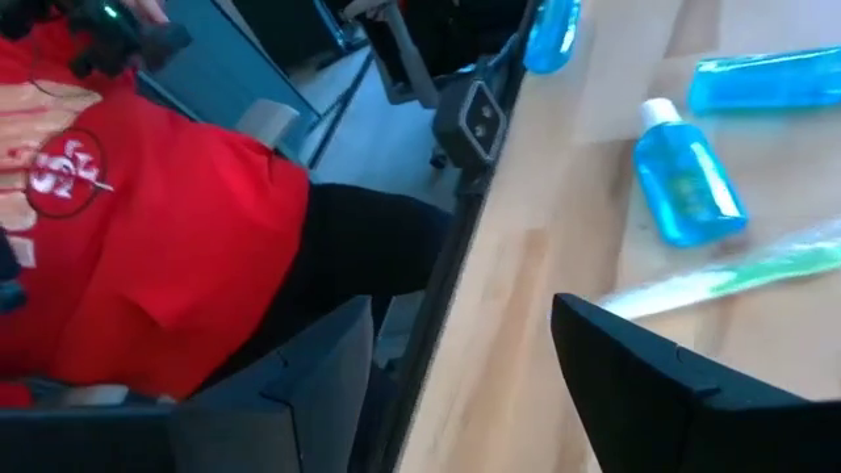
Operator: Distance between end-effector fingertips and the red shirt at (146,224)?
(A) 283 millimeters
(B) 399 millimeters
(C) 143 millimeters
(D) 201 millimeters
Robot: B
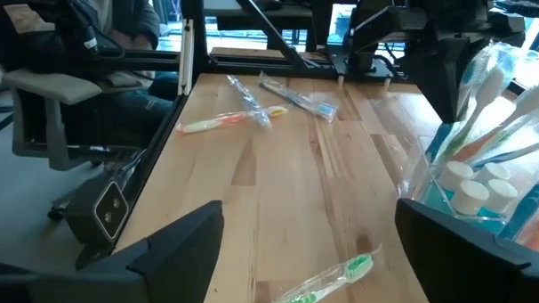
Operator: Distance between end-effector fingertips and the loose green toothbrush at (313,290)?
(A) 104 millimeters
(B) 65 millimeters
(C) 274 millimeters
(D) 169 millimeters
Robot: D
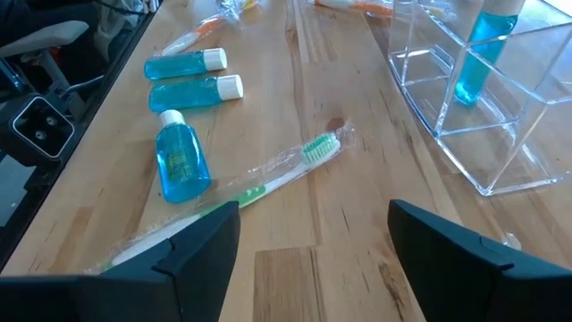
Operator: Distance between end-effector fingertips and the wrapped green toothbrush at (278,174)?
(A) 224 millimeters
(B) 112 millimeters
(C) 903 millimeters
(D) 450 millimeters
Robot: B
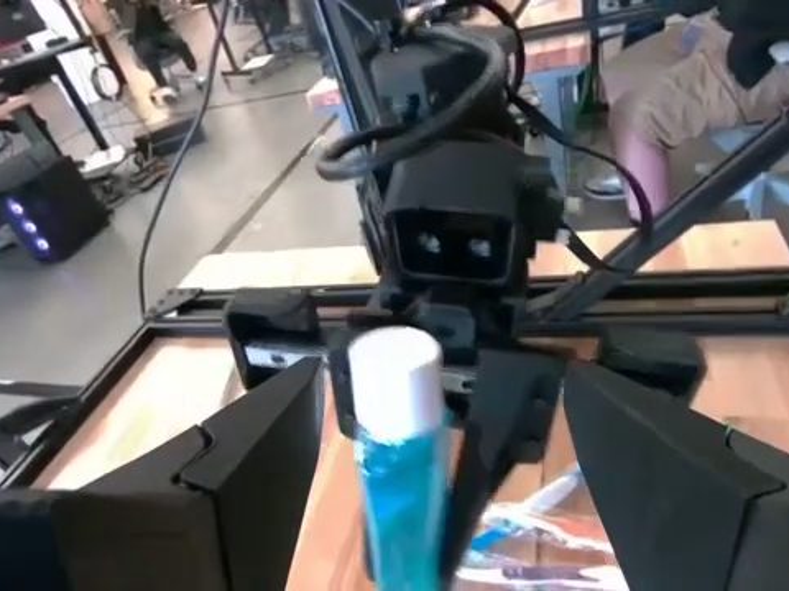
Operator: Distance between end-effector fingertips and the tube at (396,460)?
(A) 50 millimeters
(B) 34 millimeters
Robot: B
